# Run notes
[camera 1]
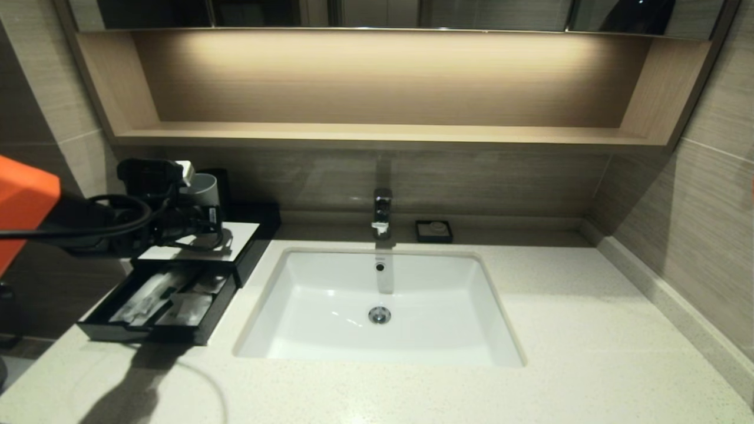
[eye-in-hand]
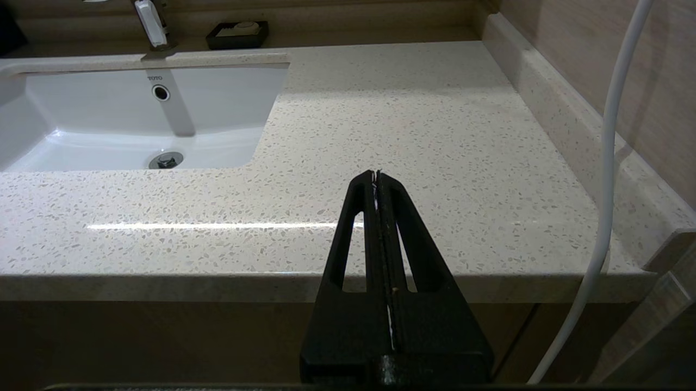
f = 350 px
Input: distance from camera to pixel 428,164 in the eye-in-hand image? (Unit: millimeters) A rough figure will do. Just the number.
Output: 319
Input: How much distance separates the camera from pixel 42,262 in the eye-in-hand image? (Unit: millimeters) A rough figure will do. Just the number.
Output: 259
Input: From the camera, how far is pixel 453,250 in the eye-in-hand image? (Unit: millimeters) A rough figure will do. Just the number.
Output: 248
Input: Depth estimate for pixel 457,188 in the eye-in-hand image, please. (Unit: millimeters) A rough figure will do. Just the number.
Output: 294
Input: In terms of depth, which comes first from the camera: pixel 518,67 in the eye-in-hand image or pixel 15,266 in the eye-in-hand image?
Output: pixel 15,266 in the eye-in-hand image
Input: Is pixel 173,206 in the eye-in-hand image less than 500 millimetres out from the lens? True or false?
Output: true
